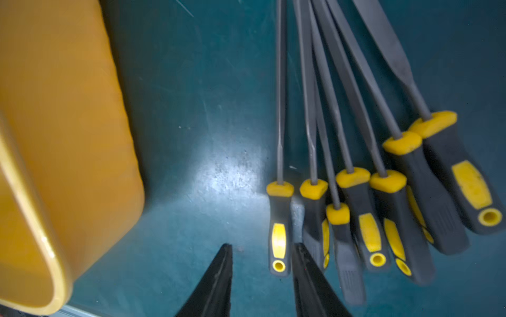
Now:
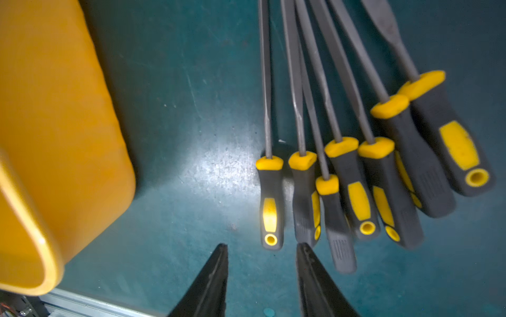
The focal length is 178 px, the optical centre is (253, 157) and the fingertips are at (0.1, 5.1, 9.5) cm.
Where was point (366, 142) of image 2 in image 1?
[378, 175]
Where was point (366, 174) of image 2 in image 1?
[377, 206]
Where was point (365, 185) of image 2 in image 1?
[376, 217]
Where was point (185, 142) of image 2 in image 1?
[196, 162]
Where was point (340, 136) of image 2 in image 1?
[352, 167]
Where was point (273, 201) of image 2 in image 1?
[282, 228]
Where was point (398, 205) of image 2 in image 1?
[410, 239]
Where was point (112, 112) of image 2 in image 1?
[127, 131]
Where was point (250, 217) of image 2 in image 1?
[257, 240]
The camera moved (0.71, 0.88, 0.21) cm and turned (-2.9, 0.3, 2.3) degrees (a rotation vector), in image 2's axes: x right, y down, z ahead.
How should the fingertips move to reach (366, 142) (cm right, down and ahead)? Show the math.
Match in image 1: (378, 175)
Lens distortion: small, but non-square pixels can throw off triangulation
Depth by eye ≈ 9.6 cm
Right of the camera = (x − centre x) × depth ÷ focal length = (366 − 253) × 9.6 ÷ 178 = 6.1 cm
Down from the camera = (y − centre y) × depth ÷ focal length = (142 − 157) × 9.6 ÷ 178 = -0.8 cm
From the fingertips = (right, down, depth) − fingertips = (6.1, -0.8, 9.6) − (0.1, 5.1, 9.5) = (6.0, -5.9, 0.1) cm
Would closing now pinch that exact spot? no
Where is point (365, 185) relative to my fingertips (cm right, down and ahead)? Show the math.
Match in image 1: (376, 217)
Lens distortion: small, but non-square pixels can throw off triangulation
Depth by eye ≈ 9.8 cm
Right of the camera = (x − centre x) × depth ÷ focal length = (365 − 253) × 9.8 ÷ 178 = 6.2 cm
Down from the camera = (y − centre y) × depth ÷ focal length = (185 − 157) × 9.8 ÷ 178 = 1.5 cm
From the fingertips = (right, down, depth) − fingertips = (6.2, 1.5, 9.8) − (0.1, 5.1, 9.5) = (6.1, -3.6, 0.3) cm
Would closing now pinch that exact spot? no
